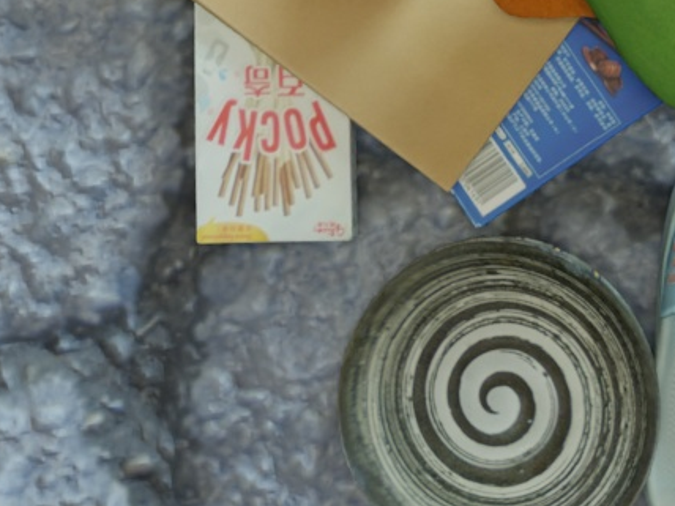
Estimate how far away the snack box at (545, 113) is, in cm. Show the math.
Edges: (451, 192), (630, 69)
Physical size ≈ 12.0 cm
Apparent size = √((630 − 451)² + (192 − 69)²) = 217 px
Focal length ≈ 1450 px
Depth = focal length × physical size ÷ apparent size = 1450 × 12.0 ÷ 217 = 80.2 cm
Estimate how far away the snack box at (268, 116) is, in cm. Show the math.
Edges: (202, 7), (202, 244)
Physical size ≈ 13.1 cm
Apparent size = 244 − 7 = 237 px
Depth = focal length × physical size ÷ apparent size = 1450 × 13.1 ÷ 237 = 80.1 cm
